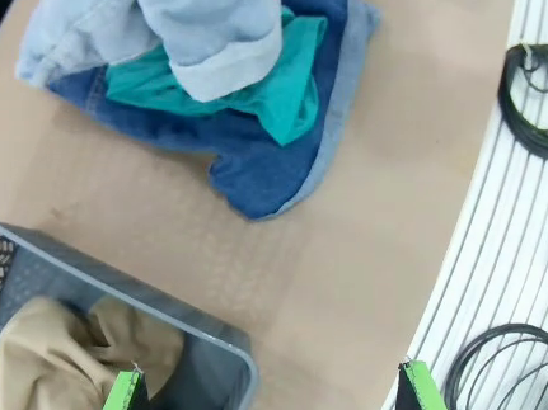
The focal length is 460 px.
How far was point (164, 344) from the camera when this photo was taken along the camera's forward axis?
0.421 metres

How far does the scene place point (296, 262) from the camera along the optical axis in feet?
1.529

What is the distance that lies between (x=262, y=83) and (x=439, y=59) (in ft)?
0.724

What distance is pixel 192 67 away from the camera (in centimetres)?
21.1

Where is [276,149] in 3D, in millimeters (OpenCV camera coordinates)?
(2, -51, 421)

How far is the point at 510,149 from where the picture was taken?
625mm

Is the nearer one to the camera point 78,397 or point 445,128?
point 78,397

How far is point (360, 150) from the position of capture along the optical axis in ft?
1.561

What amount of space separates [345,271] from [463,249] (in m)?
0.247

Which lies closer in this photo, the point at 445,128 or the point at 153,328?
the point at 153,328

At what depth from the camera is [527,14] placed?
0.644 meters

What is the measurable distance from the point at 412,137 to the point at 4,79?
1.578ft

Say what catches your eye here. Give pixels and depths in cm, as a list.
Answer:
- dark blue denim shorts (265,159): 41.8 cm

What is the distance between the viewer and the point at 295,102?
408 mm

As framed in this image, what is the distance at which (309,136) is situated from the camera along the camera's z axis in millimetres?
444

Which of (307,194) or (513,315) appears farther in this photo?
(513,315)

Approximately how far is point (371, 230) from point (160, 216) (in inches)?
8.61

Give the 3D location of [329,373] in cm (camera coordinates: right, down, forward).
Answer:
(5.9, 17.5, 45.6)
